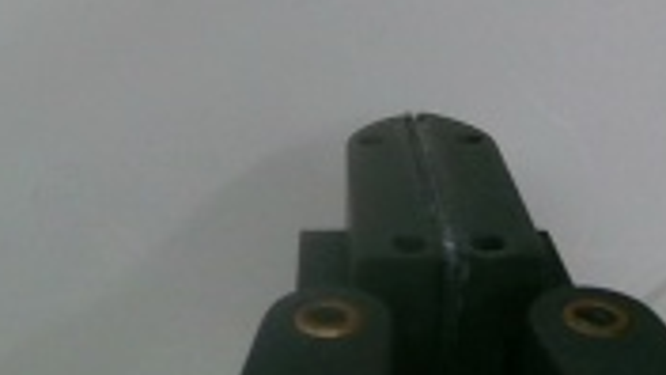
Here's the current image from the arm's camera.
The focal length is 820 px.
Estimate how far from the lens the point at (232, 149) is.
About 123 mm.
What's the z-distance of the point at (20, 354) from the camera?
About 109 mm.
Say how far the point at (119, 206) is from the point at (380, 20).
About 51 mm.
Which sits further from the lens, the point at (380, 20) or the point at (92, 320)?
The point at (380, 20).
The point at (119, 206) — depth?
About 119 mm.
